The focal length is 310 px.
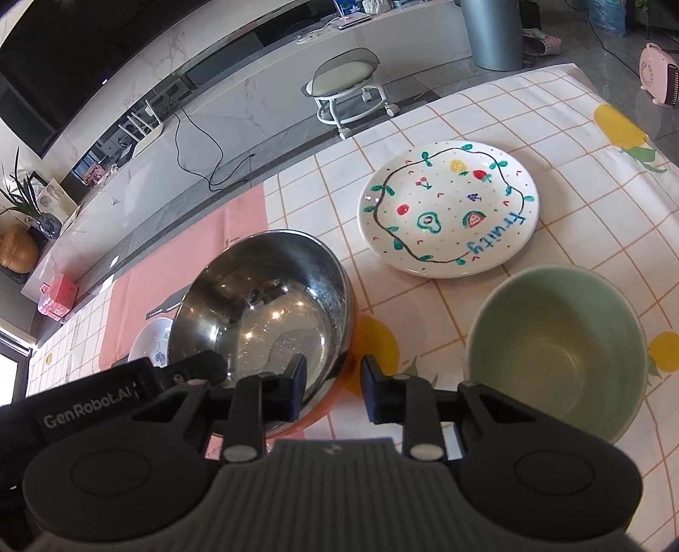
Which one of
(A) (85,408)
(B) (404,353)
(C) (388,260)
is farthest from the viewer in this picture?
(C) (388,260)

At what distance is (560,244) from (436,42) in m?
1.274

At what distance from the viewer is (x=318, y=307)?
0.590ft

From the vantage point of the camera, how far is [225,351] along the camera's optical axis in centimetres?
18.8

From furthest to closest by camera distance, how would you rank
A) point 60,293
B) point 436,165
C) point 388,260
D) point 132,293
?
point 60,293
point 132,293
point 436,165
point 388,260

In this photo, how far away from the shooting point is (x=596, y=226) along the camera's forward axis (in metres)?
0.173

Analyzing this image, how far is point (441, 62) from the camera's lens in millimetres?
1048

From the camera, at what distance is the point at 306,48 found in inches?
37.34

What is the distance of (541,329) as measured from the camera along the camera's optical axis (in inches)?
5.77

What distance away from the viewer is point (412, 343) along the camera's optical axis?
19.6 cm

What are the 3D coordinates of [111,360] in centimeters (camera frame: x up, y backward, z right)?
(-9.2, -31.9, -27.6)

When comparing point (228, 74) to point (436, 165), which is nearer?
point (436, 165)

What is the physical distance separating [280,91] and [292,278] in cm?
118.2

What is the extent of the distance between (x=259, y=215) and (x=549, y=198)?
0.274m

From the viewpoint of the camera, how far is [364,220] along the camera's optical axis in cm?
24.3

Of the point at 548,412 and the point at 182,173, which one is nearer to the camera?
the point at 548,412

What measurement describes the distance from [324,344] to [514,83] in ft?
1.220

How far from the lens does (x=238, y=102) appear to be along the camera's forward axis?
1.072 meters

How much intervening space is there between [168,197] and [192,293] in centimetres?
142.2

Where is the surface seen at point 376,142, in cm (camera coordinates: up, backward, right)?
(15.1, -30.9, 4.4)

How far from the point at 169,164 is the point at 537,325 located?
1465mm

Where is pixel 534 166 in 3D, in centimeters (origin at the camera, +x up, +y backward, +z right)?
(10.2, -21.8, 17.0)

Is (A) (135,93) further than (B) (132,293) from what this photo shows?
Yes
